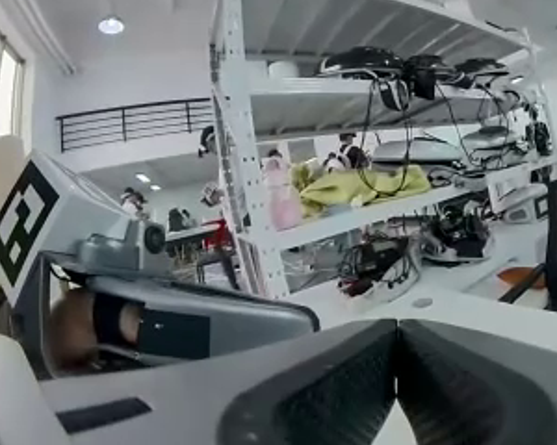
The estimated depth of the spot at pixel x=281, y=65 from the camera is one hundred nine centimetres.
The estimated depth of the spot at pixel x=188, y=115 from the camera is six hundred fifty-six centimetres.
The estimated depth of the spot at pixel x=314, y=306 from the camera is one hundred fifteen centimetres.
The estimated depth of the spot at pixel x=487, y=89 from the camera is ninety-three centimetres.
